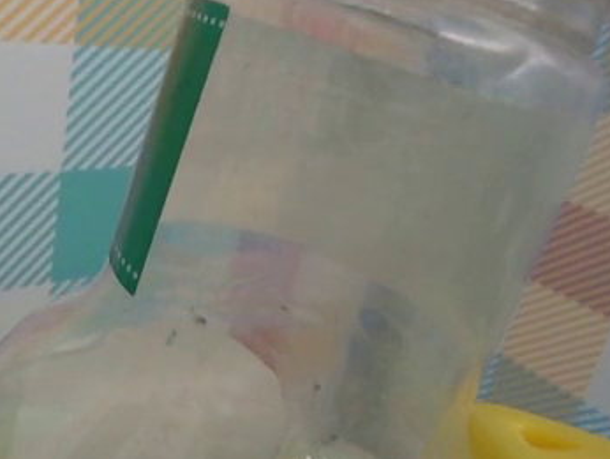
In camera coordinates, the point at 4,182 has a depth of 43 centimeters.
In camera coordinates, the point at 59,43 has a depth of 42 centimeters.
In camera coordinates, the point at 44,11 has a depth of 41 centimeters.
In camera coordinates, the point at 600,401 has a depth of 69 centimeters.
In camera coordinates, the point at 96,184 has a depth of 48 centimeters.
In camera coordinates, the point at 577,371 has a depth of 70 centimeters.
